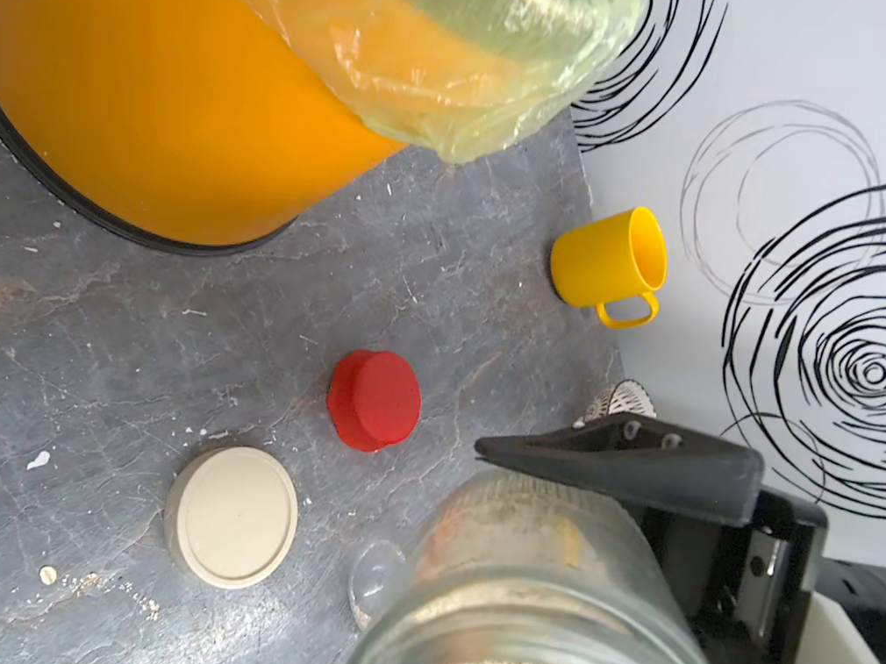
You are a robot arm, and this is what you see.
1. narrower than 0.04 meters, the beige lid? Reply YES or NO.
NO
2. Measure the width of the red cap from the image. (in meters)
0.071 meters
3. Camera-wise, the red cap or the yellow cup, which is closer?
the red cap
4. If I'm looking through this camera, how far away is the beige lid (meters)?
0.354 meters
